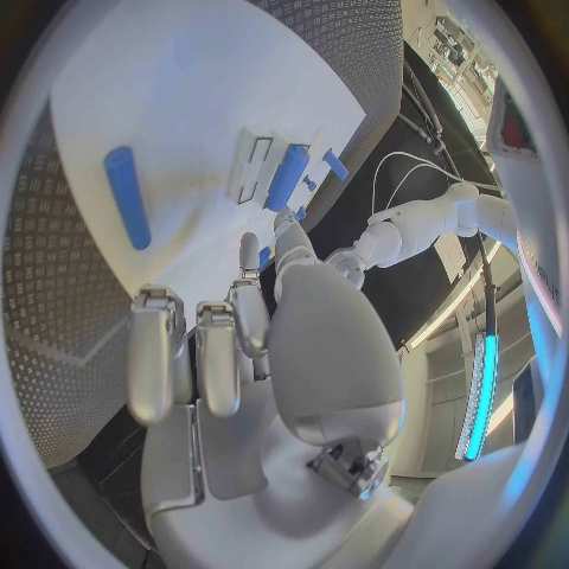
point (396, 251) range from camera = 13 inches
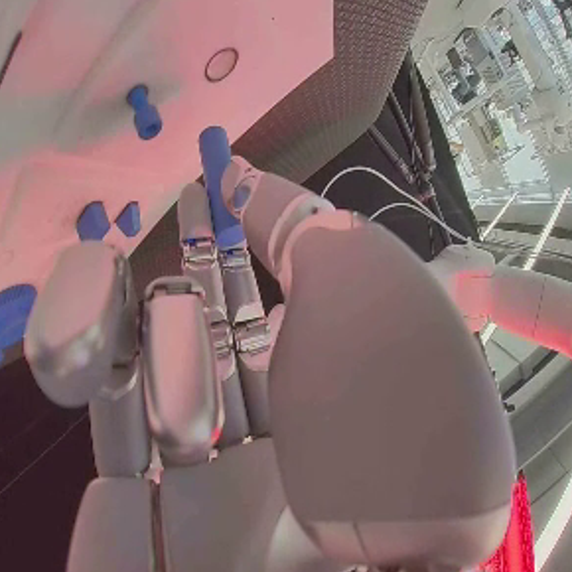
point (363, 64) range from camera = 10 inches
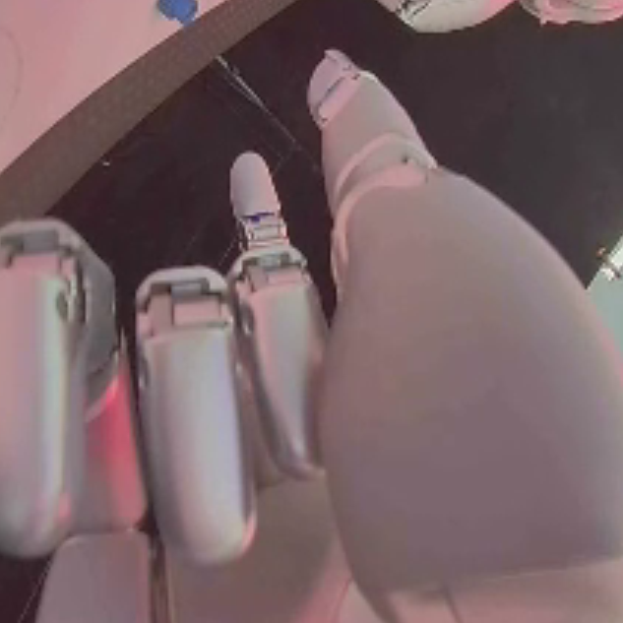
point (217, 31) range from camera = 14 inches
